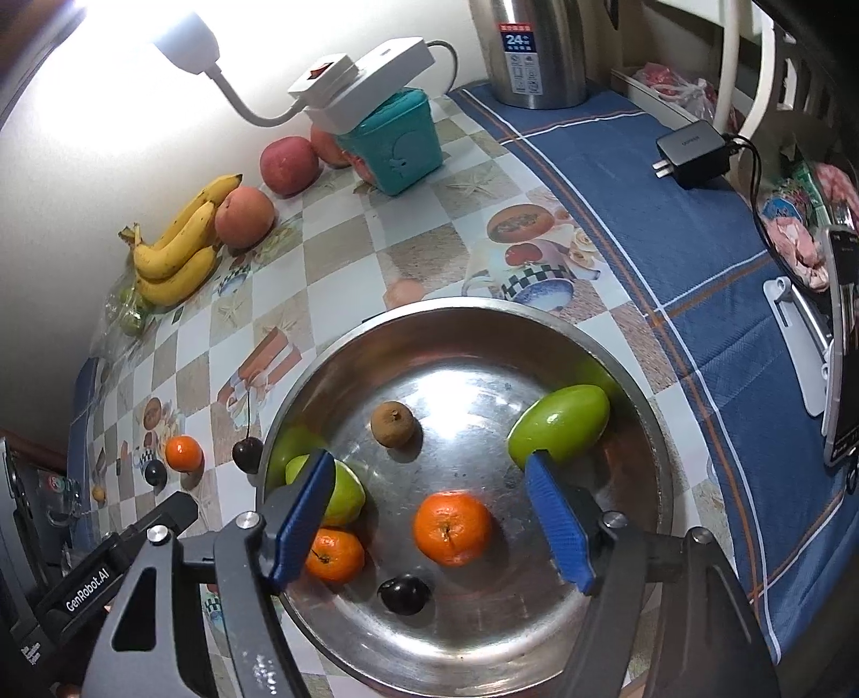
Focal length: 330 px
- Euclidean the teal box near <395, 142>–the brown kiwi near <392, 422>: 23cm
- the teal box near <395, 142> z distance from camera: 23cm
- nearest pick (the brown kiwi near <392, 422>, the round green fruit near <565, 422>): the round green fruit
